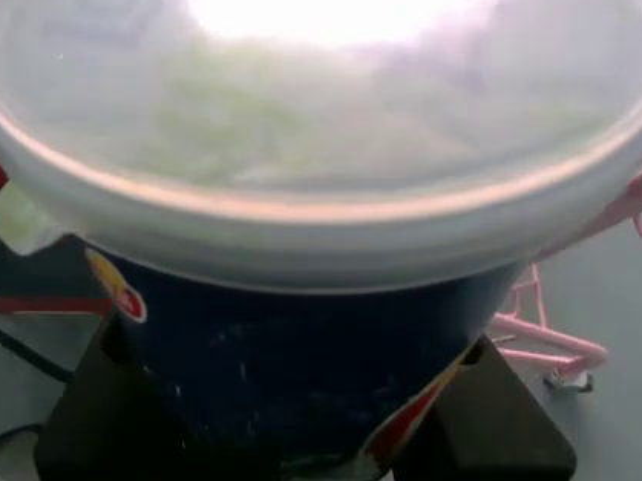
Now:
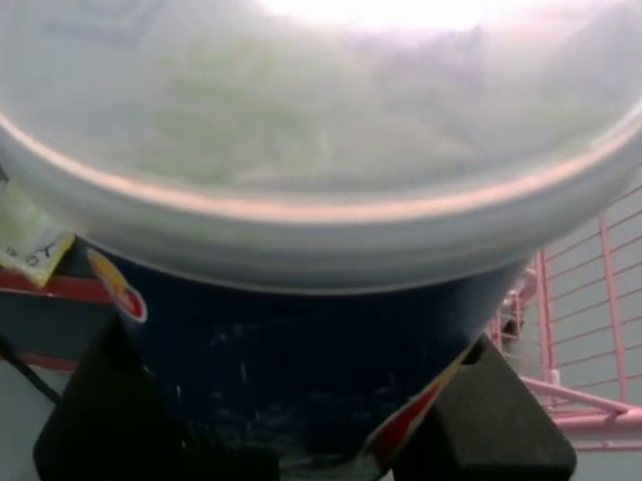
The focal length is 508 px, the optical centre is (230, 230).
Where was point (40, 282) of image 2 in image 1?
out of view
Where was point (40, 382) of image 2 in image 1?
out of view
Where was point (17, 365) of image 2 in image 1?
out of view
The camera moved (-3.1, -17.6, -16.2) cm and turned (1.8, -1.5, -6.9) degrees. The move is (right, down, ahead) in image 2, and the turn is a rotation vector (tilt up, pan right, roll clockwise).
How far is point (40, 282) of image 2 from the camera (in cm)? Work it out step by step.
Match in image 1: out of view, so can't triangulate
Estimated depth ≈ 74.5 cm
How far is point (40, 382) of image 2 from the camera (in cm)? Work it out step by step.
Match in image 1: out of view, so can't triangulate
Estimated depth ≈ 115.6 cm
